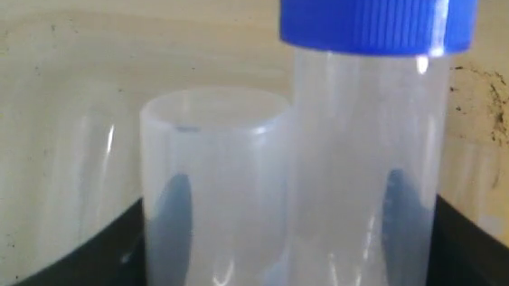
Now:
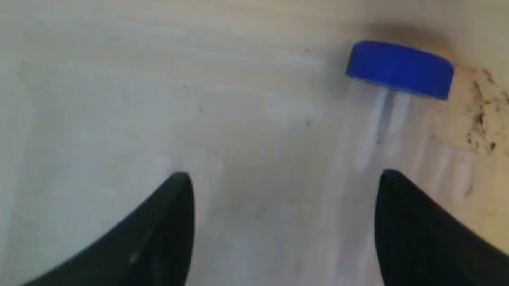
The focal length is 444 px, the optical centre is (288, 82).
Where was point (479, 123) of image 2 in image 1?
[500, 122]
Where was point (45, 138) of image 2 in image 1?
[139, 148]
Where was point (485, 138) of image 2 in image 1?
[506, 135]
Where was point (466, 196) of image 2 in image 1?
[493, 188]
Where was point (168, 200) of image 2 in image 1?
on the gripper
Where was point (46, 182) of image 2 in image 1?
[141, 182]
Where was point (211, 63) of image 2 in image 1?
[264, 81]
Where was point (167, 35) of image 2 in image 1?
[229, 61]
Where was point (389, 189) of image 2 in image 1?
on the gripper
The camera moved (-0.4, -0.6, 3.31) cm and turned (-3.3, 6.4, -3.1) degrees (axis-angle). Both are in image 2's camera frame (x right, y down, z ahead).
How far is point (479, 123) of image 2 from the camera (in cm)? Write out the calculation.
Same point in image 1: (500, 122)
Lens distortion: small
Corrected for the turn = (500, 122) rotated by (3.3, -6.4, 3.1) degrees = (440, 105)
Parallax in x = 440 - 479 = -39 px
Pixels from centre = 440 - 288 = 152 px
Depth = (focal length * move right - pixels from centre * move ahead) / parallax = (444 * (-0.4) - 152 * 3.31) / (-39) = (-177.6 - 503.12) / (-39) = -680.72 / (-39) = 17.5 cm
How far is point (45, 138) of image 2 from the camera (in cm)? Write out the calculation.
Same point in image 1: (139, 148)
Lens distortion: small
Corrected for the turn = (139, 148) rotated by (3.3, -6.4, 3.1) degrees = (80, 115)
Parallax in x = 80 - 45 = 35 px
Pixels from centre = 80 - 288 = -208 px
Depth = (focal length * move right - pixels from centre * move ahead) / parallax = (444 * (-0.4) - (-208) * 3.31) / 35 = (-177.6 - (-688.48)) / 35 = 510.88 / 35 = 14.6 cm
